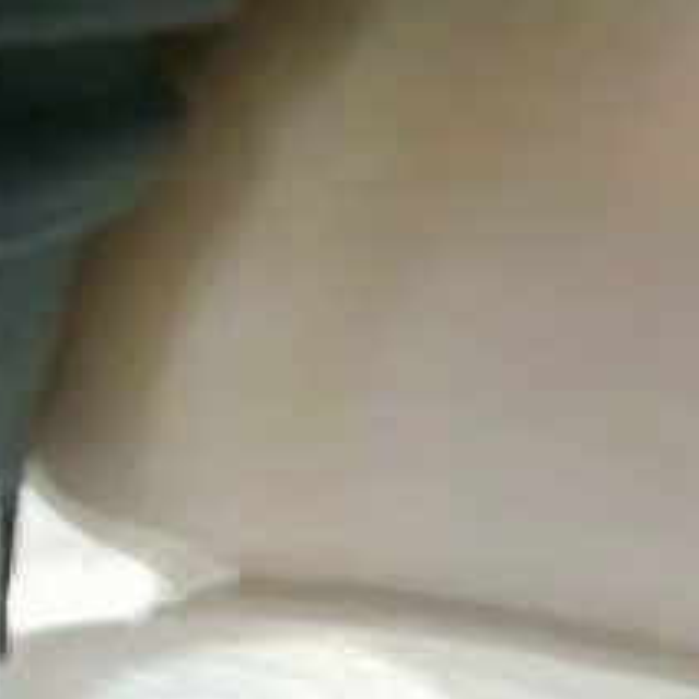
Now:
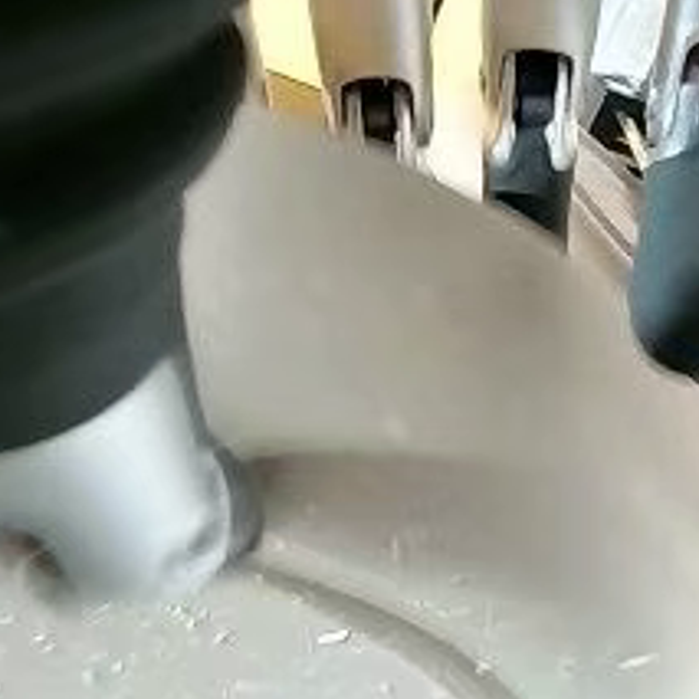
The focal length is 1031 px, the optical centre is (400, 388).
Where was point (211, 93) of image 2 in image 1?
on the gripper
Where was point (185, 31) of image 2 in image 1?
on the gripper
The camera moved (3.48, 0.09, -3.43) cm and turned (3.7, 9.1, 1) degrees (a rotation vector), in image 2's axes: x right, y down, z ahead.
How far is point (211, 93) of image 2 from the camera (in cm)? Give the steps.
Match in image 1: it moves with the camera, so can't triangulate
Estimated depth ≈ 5.8 cm
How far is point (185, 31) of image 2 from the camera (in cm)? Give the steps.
Match in image 1: it moves with the camera, so can't triangulate
Estimated depth ≈ 5.2 cm
